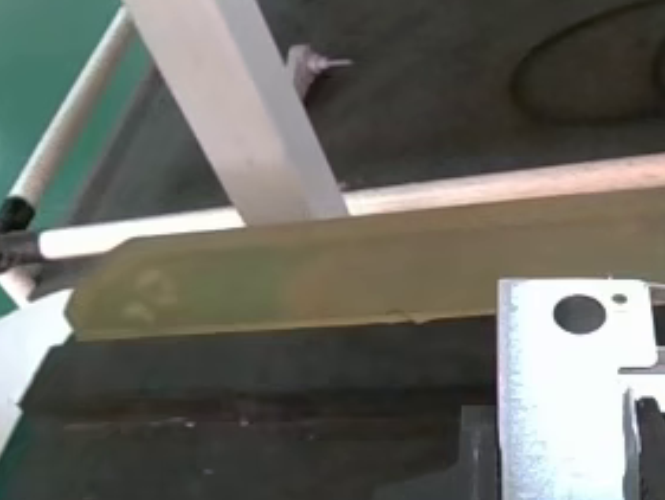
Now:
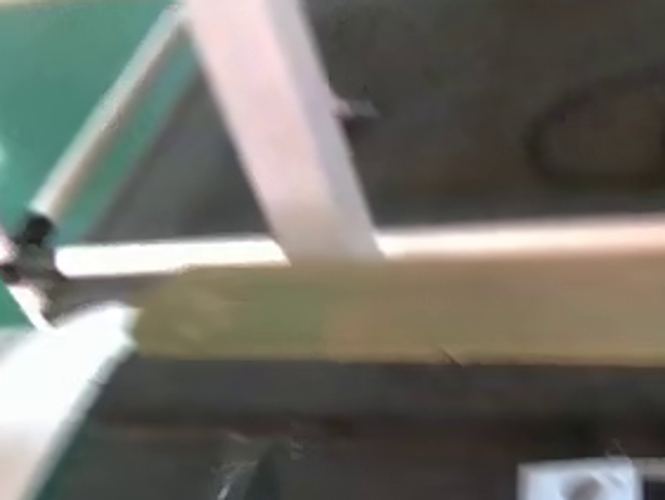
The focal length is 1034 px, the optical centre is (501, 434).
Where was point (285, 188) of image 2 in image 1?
[236, 148]
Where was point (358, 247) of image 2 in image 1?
[322, 208]
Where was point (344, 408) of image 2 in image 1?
[301, 383]
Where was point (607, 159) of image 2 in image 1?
[595, 97]
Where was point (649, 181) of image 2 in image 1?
[641, 116]
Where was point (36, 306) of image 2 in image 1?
[23, 294]
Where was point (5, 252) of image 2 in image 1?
out of view
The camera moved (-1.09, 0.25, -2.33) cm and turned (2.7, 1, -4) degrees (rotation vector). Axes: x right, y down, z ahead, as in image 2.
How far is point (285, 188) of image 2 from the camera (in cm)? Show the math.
In image 1: (236, 148)
Lens distortion: small
Without the rotation = (236, 148) rotated by (-2.7, -1, 4) degrees = (239, 180)
Parallax in x = 239 - 285 = -46 px
Pixels from centre = 239 - 501 = -262 px
Depth = (focal length * move right - pixels from centre * move ahead) / parallax = (1034 * (-1.09) - (-262) * (-2.33)) / (-46) = (-1127.06 - 610.46) / (-46) = -1737.52 / (-46) = 37.8 cm
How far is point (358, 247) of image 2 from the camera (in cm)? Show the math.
In image 1: (322, 208)
Lens distortion: small
Without the rotation = (322, 208) rotated by (-2.7, -1, 4) degrees = (320, 245)
Parallax in x = 320 - 358 = -38 px
Pixels from centre = 320 - 501 = -181 px
Depth = (focal length * move right - pixels from centre * move ahead) / parallax = (1034 * (-1.09) - (-181) * (-2.33)) / (-38) = (-1127.06 - 421.73) / (-38) = -1548.79 / (-38) = 40.8 cm
